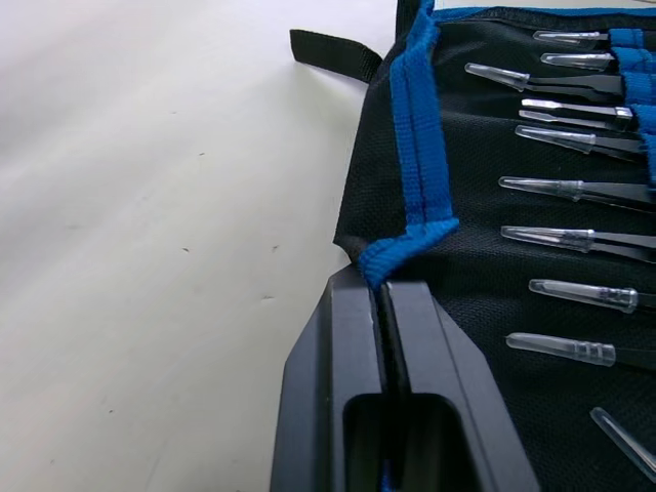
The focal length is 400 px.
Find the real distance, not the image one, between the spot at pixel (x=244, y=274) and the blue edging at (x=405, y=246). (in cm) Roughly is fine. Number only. 5
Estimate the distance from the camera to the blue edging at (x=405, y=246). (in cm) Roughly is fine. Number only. 10
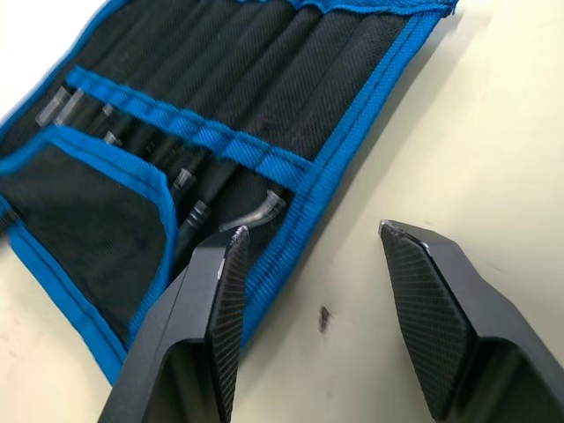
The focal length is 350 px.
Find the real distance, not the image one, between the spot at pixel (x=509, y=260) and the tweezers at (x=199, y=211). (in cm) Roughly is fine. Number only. 9
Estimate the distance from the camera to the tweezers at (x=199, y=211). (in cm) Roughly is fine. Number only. 12
